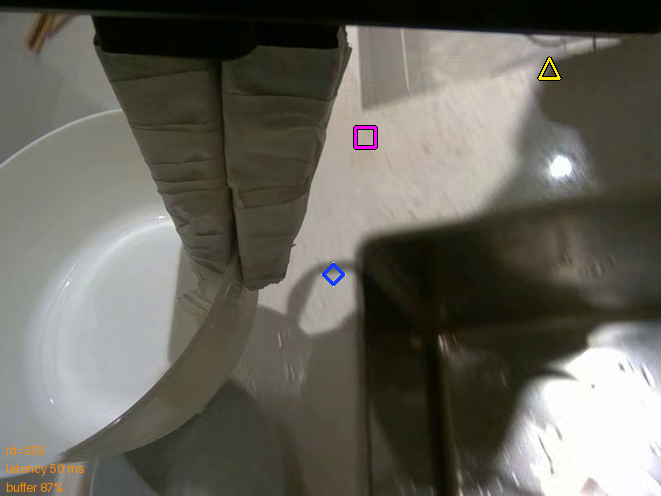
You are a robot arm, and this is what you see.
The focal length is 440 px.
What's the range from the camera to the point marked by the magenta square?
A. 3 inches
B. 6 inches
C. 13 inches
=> C.
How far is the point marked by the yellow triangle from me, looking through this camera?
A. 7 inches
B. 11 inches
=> B.
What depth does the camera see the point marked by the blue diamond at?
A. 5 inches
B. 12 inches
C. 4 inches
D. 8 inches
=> B.
